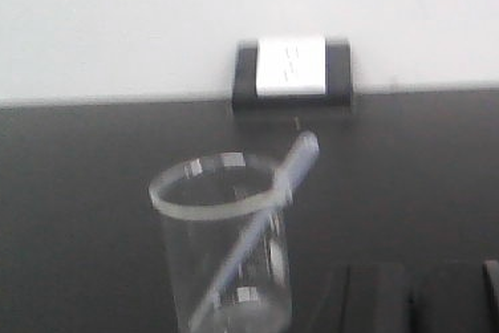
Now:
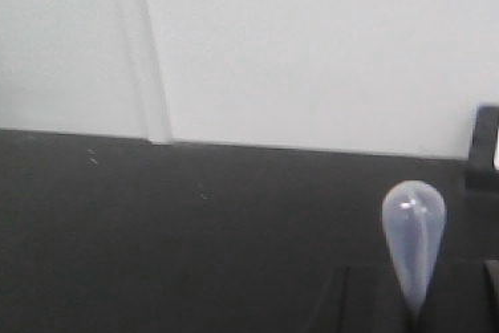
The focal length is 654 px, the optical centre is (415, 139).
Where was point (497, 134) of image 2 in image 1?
[256, 67]
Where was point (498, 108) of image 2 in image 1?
[254, 47]
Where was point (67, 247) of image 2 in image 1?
out of view
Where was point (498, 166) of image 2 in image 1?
[259, 93]
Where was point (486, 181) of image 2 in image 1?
[251, 104]
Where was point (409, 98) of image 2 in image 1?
[173, 46]
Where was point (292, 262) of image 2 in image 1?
[81, 179]
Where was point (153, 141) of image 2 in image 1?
out of view
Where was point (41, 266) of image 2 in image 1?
out of view
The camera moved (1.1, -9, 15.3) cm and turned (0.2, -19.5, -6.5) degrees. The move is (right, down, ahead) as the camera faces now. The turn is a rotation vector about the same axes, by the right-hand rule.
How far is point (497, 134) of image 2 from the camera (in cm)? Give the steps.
Same point in image 1: (256, 67)
Lens distortion: small
Without the rotation = (256, 67) rotated by (-0.2, 19.5, 6.5) degrees = (490, 66)
Shift in y = 66 - 134 = -68 px
Pixels from centre = 66 - 139 = -73 px
Depth = (focal length * move down - pixels from centre * move ahead) / shift = (654 * (-9) - (-73) * 15.3) / (-68) = (-5886 - (-1116.9)) / (-68) = -4769.1 / (-68) = 70.1 cm
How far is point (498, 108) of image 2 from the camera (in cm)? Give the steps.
Same point in image 1: (254, 47)
Lens distortion: small
Without the rotation = (254, 47) rotated by (-0.2, 19.5, 6.5) degrees = (491, 47)
Shift in y = 47 - 108 = -61 px
Pixels from centre = 47 - 139 = -92 px
Depth = (focal length * move down - pixels from centre * move ahead) / shift = (654 * (-9) - (-92) * 15.3) / (-61) = (-5886 - (-1407.6)) / (-61) = -4478.4 / (-61) = 73.4 cm
